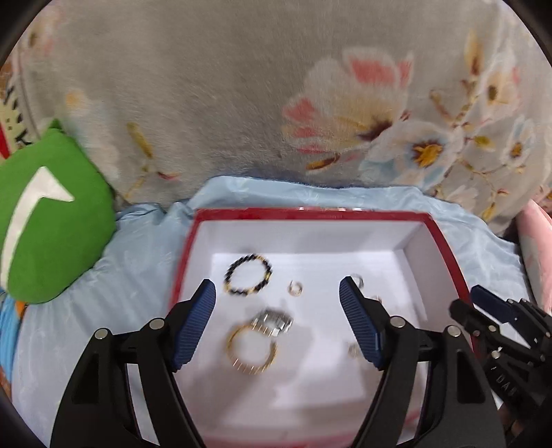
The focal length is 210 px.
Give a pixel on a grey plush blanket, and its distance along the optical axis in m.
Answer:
[193, 103], 0.233 m

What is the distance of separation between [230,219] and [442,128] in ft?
1.193

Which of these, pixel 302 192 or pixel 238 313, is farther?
pixel 302 192

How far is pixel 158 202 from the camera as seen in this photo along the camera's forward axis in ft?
1.209

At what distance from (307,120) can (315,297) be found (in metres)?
0.239

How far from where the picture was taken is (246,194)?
0.315 metres

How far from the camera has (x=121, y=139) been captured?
249mm

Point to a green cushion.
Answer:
[52,221]

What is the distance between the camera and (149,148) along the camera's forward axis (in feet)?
0.893

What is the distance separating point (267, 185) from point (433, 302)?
31.0 centimetres

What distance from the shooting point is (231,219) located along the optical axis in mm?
257

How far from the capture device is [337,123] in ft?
0.873

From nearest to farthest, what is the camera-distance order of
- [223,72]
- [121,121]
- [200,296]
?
[200,296]
[223,72]
[121,121]

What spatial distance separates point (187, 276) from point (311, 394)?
0.628 ft

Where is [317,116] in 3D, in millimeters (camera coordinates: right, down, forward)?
(56, -145, 260)

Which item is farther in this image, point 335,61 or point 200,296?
point 335,61

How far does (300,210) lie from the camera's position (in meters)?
0.250

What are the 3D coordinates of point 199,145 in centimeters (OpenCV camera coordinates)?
(-11.5, -11.7, 29.0)

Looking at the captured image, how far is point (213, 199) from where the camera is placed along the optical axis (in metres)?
0.318
